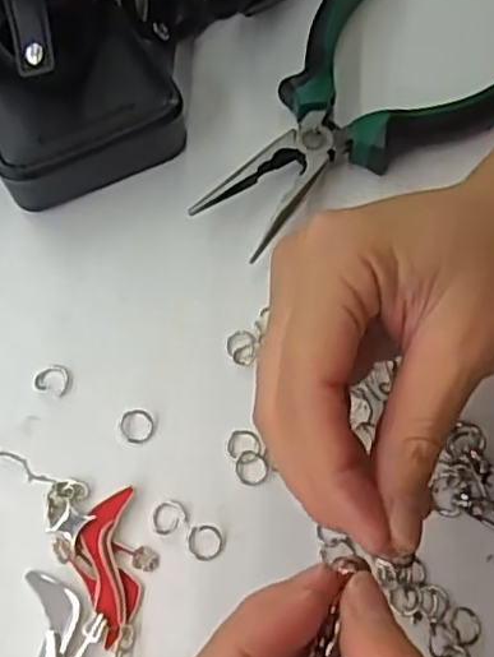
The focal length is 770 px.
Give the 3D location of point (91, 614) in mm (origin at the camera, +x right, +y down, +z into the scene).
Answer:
(-53, 97, 263)

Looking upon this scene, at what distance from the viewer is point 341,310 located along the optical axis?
0.635 ft

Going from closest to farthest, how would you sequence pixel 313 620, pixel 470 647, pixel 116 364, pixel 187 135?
1. pixel 313 620
2. pixel 470 647
3. pixel 116 364
4. pixel 187 135

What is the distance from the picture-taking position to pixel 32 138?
29.5cm

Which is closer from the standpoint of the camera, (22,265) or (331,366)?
(331,366)

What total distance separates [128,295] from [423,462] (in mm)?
154

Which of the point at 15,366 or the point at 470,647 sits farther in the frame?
the point at 15,366

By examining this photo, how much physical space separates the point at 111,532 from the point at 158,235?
0.120 m

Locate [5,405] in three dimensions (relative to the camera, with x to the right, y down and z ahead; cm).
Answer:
(-9.2, 2.9, 29.5)

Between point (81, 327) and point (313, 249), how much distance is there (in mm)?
137

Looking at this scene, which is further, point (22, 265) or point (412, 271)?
point (22, 265)

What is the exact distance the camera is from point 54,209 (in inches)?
12.65

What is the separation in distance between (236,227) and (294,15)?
117mm

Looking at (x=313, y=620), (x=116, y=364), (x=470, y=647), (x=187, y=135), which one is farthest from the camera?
(x=187, y=135)

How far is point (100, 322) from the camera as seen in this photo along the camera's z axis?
0.307 metres

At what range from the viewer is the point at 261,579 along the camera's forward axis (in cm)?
26.8

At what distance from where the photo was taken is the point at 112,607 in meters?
0.265

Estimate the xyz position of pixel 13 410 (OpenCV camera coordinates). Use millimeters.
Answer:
(-88, 31, 295)

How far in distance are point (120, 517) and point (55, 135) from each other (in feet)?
0.475

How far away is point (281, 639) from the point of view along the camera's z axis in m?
0.177

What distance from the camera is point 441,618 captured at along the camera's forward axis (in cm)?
26.3

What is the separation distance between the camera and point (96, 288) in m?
0.311

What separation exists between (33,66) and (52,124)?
26mm
